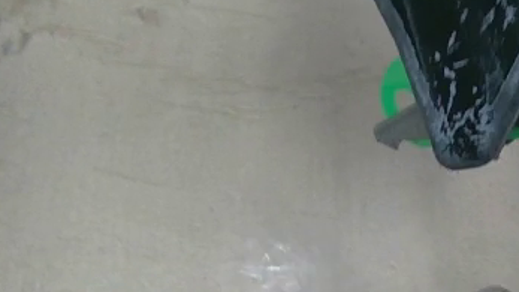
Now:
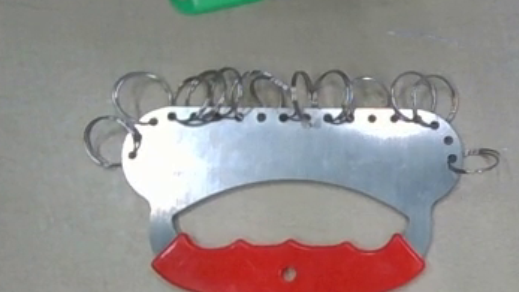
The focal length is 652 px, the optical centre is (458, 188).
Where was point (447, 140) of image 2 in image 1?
out of view
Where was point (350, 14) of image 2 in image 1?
out of view
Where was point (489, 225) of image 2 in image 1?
out of view
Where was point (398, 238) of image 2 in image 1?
out of view
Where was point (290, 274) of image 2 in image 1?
out of view
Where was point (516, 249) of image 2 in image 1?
out of view
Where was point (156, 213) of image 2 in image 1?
out of view
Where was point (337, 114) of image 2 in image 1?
out of view
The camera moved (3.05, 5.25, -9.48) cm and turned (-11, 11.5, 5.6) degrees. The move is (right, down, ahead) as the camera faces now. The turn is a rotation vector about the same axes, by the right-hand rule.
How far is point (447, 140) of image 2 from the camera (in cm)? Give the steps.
Same point in image 1: out of view, so can't triangulate
Estimated depth ≈ 30.3 cm
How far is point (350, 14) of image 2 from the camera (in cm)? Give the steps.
Same point in image 1: out of view, so can't triangulate
Estimated depth ≈ 31.1 cm
